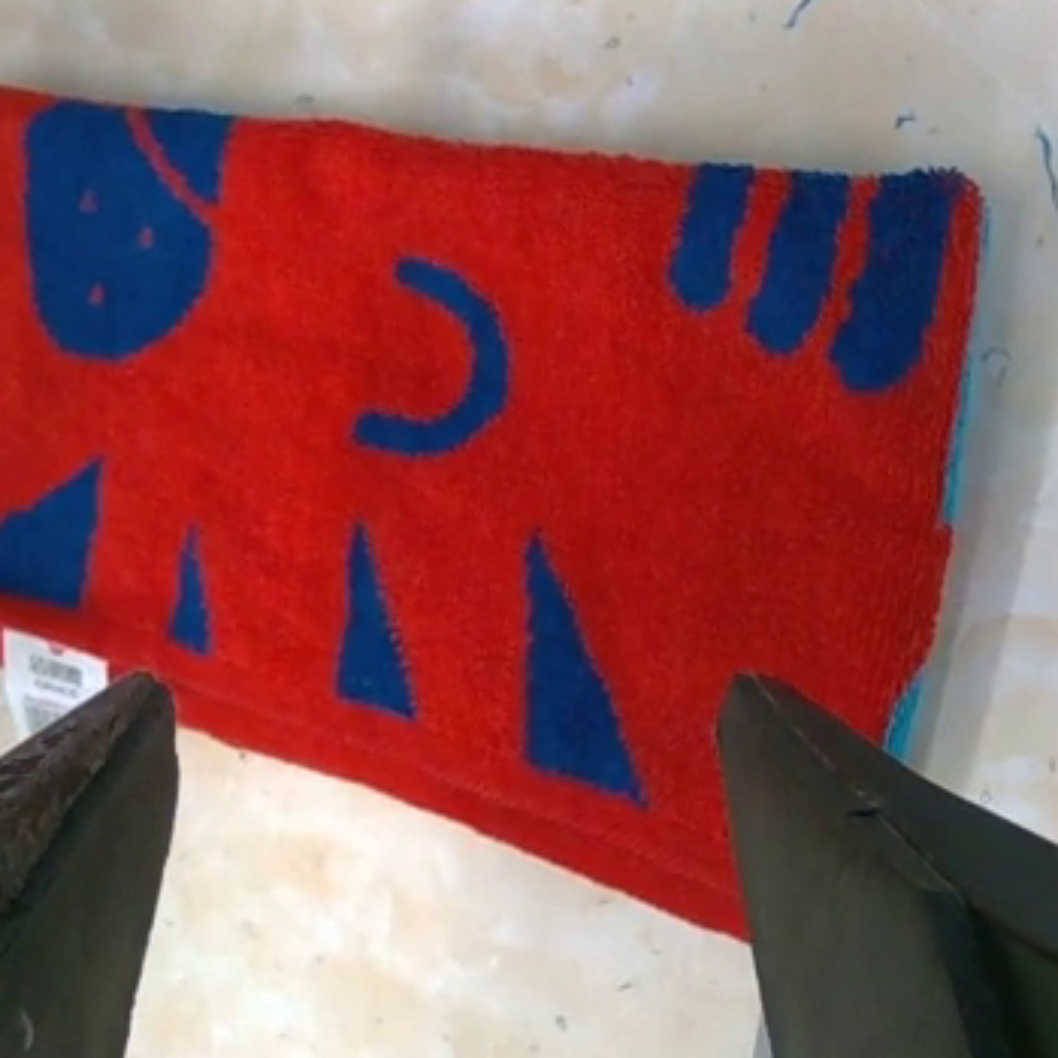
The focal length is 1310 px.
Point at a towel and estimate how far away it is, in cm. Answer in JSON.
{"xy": [439, 433], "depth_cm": 25.1}
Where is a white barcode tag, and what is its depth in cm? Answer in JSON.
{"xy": [49, 675], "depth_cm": 29.9}
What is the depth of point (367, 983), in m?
0.285
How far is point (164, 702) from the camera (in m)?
0.145
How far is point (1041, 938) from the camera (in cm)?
7.5
